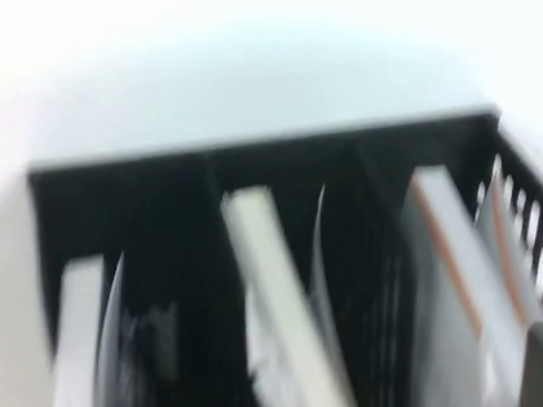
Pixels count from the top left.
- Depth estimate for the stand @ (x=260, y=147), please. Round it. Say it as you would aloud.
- forty-one centimetres
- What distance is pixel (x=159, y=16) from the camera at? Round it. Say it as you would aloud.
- thirty-six centimetres
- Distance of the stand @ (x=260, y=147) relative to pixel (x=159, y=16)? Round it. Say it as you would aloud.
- nine centimetres
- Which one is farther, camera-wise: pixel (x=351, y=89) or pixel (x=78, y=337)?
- pixel (x=351, y=89)
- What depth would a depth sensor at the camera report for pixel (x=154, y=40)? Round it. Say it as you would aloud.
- thirty-six centimetres
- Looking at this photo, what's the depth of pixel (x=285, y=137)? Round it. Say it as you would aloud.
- forty-two centimetres
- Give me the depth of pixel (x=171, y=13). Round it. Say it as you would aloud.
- thirty-six centimetres
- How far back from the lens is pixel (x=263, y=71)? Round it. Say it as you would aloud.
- thirty-nine centimetres
